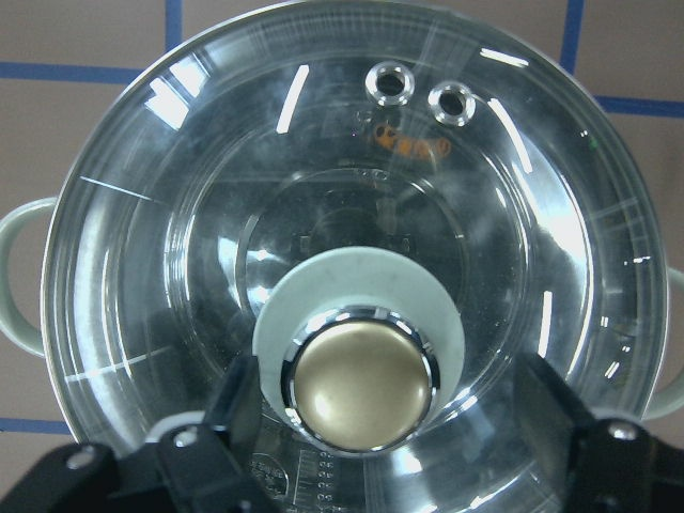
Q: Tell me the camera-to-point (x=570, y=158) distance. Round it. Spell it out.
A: Eighteen centimetres.
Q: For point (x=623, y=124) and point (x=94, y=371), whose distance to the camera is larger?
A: Point (x=623, y=124).
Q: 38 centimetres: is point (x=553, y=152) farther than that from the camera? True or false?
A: False.
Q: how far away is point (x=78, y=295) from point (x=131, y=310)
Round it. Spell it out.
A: Two centimetres.
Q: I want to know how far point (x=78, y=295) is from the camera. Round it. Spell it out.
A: Nineteen centimetres.
